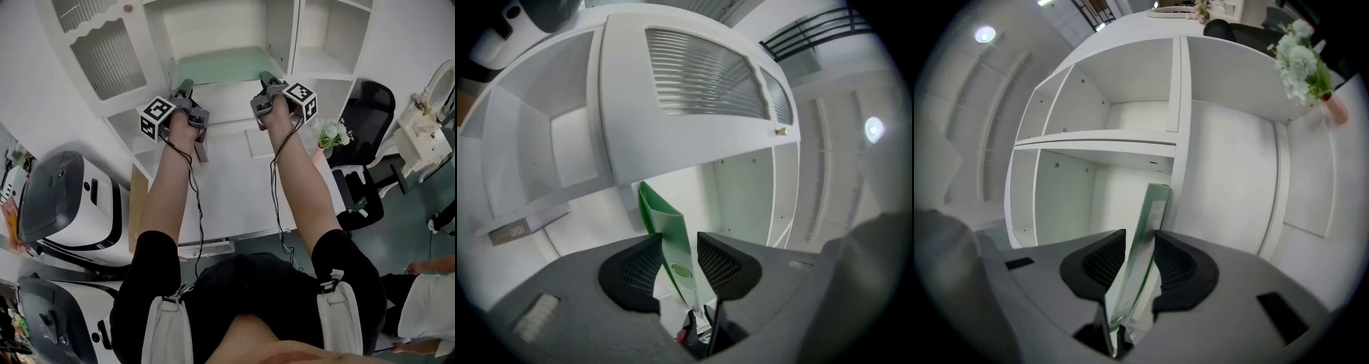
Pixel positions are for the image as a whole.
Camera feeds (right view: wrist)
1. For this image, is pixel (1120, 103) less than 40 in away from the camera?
yes
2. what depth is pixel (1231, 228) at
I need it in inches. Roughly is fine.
The camera is 12 in from pixel (1231, 228).
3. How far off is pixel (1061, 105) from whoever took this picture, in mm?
232 mm or so.
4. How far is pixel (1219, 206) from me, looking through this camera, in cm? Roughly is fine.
I'd say 32 cm.
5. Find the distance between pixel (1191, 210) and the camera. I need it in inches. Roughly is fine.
About 14 in.
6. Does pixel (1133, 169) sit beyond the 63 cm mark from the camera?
no
